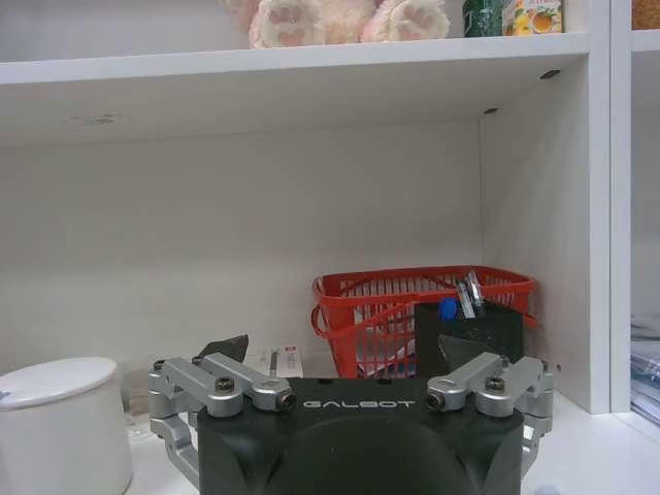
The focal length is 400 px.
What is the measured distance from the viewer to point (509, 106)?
49.3 centimetres

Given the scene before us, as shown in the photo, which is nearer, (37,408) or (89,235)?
(37,408)

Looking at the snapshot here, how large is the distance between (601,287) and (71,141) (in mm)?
659

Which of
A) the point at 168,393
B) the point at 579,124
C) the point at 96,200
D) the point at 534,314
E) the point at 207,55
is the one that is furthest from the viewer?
the point at 96,200

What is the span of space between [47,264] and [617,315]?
0.710 metres

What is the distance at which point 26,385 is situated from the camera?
27.9 centimetres

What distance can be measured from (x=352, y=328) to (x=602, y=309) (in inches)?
9.21

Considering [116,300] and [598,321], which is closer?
[598,321]

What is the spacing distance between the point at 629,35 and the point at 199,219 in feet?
1.724

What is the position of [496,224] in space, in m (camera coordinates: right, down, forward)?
(0.235, -0.036, 0.551)

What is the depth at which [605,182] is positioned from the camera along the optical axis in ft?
1.175

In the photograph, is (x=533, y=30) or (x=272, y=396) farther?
(x=533, y=30)

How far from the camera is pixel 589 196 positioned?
0.359 meters

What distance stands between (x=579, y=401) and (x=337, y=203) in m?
0.373

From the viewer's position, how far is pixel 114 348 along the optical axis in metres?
0.599

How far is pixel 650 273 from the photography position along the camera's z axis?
612 millimetres

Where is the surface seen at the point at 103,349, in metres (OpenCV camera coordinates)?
(-0.329, 0.147, 0.598)

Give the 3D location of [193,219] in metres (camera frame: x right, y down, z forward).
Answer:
(-0.191, -0.046, 0.587)

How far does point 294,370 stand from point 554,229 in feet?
1.060

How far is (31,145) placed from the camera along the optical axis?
1.874 feet

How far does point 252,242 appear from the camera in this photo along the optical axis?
59.2cm

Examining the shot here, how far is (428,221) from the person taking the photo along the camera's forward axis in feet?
1.955

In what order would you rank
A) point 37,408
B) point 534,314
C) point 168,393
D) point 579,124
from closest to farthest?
point 168,393, point 37,408, point 579,124, point 534,314
